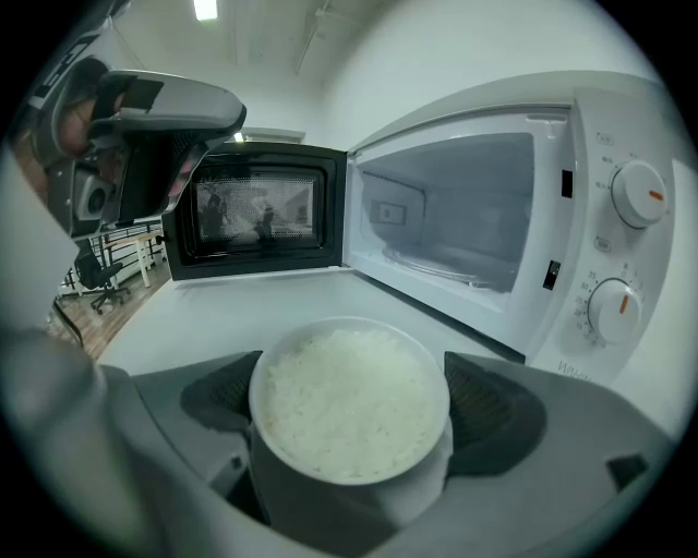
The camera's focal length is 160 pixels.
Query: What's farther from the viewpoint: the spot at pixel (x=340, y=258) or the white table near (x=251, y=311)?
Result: the spot at pixel (x=340, y=258)
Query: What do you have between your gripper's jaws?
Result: A white bowl of rice is between the jaws.
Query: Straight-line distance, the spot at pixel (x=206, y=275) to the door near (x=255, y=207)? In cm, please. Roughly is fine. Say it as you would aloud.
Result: fifteen centimetres
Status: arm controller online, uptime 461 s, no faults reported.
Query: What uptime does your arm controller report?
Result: The arm controller reports an uptime of 461 s.
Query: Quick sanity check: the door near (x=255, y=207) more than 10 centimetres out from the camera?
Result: yep
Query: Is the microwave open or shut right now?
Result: The microwave is open.
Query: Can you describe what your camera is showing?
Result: A kitchen appliance with two dials stands on a white surface, with my gripper in the foreground and a chair and desk in the background.
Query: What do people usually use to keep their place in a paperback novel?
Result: A bookmark
